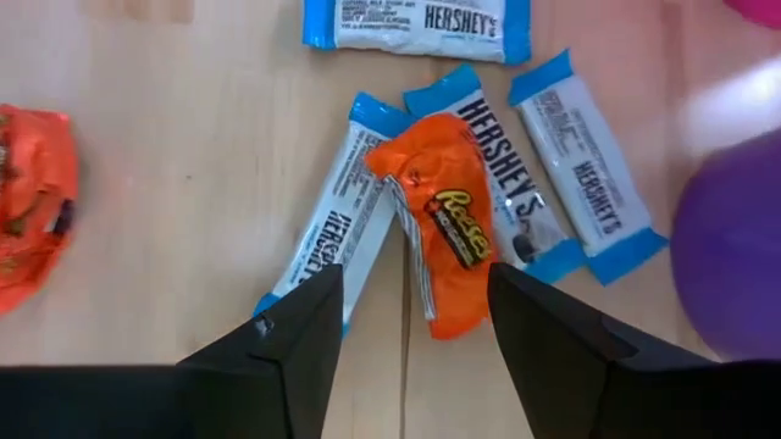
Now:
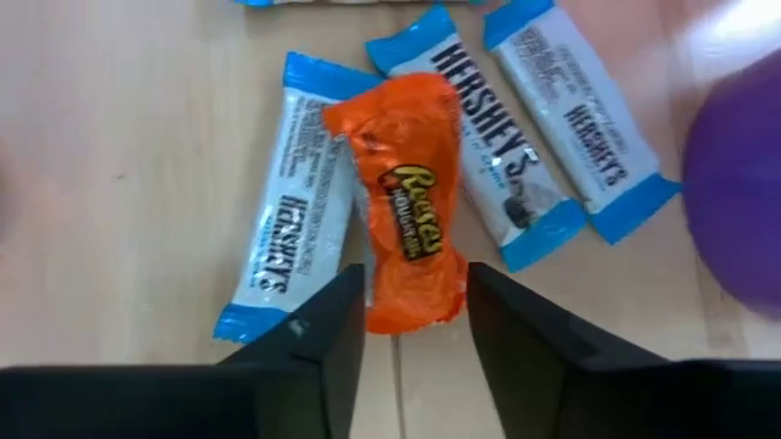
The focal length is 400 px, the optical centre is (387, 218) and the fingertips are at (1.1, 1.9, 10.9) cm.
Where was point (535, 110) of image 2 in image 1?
[547, 161]
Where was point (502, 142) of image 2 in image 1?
[514, 185]
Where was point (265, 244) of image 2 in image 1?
[308, 249]
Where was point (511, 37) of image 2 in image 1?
[533, 97]
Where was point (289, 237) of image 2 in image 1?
[330, 246]
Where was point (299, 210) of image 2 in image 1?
[343, 225]
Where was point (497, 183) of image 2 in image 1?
[508, 221]
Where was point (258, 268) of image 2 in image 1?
[298, 269]
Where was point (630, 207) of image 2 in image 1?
[623, 255]
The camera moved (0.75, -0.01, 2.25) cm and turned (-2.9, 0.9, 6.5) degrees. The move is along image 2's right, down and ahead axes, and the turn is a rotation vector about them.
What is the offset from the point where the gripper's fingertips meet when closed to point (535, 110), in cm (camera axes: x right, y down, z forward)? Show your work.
Same point in image 1: (547, 161)
Lens distortion: small, but the point shifts too little to triangulate reliably
Depth by eye ≈ 14.6 cm
Right of the camera = (x − centre x) × depth ÷ focal length = (535 − 387) × 14.6 ÷ 400 = 5.4 cm
Down from the camera = (y − centre y) × depth ÷ focal length = (110 − 218) × 14.6 ÷ 400 = -3.9 cm
From the fingertips = (right, down, depth) − fingertips = (5.4, -3.9, 14.6) − (1.1, 1.9, 10.9) = (4.3, -5.8, 3.7) cm
Would closing now pinch that exact spot? no
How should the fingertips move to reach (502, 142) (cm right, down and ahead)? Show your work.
Same point in image 1: (514, 185)
Lens distortion: small
With the camera's turn undone = (514, 185) rotated by (2.9, -0.9, -6.5) degrees = (502, 151)
Disparity in y = 151 − 142 = 9 px, too small to triangulate
Depth by eye ≈ 14.2 cm
Right of the camera = (x − centre x) × depth ÷ focal length = (502 − 387) × 14.2 ÷ 400 = 4.1 cm
Down from the camera = (y − centre y) × depth ÷ focal length = (142 − 218) × 14.2 ÷ 400 = -2.7 cm
From the fingertips = (right, down, depth) − fingertips = (4.1, -2.7, 14.2) − (1.1, 1.9, 10.9) = (3.0, -4.6, 3.3) cm
Would closing now pinch that exact spot? no
